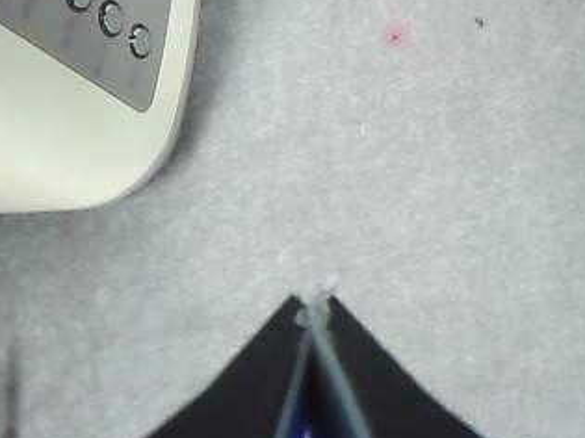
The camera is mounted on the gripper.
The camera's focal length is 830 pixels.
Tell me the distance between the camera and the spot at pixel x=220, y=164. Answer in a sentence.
The spot at pixel x=220, y=164 appears at a camera distance of 374 millimeters.
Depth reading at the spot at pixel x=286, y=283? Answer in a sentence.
From the viewpoint of this photo, the spot at pixel x=286, y=283 is 351 millimeters away.
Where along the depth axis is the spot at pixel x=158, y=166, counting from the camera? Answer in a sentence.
Seen from the camera, the spot at pixel x=158, y=166 lies at a depth of 361 millimeters.
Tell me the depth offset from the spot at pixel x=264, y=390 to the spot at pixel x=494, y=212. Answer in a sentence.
The extra depth of the spot at pixel x=494, y=212 over the spot at pixel x=264, y=390 is 228 millimeters.
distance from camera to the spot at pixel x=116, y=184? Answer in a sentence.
The spot at pixel x=116, y=184 lies at roughly 351 millimeters from the camera.
